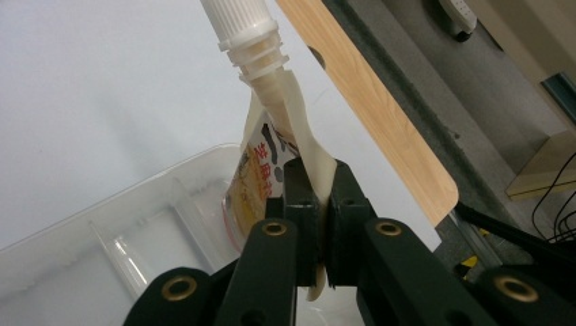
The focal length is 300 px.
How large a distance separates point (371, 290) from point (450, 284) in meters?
0.020

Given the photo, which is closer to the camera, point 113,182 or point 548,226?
point 113,182

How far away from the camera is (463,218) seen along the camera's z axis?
112.7cm

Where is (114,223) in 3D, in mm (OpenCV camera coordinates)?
(-124, 43, 211)

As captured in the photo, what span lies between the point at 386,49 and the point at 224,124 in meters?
1.284

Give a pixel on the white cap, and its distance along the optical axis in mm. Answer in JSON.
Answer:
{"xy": [239, 23], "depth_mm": 82}

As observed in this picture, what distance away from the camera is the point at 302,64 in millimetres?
327

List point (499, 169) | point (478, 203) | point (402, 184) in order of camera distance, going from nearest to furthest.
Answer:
point (402, 184)
point (478, 203)
point (499, 169)

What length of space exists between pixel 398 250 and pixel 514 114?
185.4 centimetres

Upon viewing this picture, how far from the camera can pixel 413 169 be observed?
0.358m

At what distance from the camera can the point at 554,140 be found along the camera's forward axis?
1.462 m

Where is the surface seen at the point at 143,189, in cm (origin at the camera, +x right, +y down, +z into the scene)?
(-9.3, 1.7, 18.9)

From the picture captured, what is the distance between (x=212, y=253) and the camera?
0.231 meters

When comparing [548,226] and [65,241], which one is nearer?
[65,241]

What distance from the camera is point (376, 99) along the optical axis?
37.7 cm

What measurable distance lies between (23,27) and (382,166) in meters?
0.349

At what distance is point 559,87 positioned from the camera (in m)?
1.003

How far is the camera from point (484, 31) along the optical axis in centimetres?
167.3
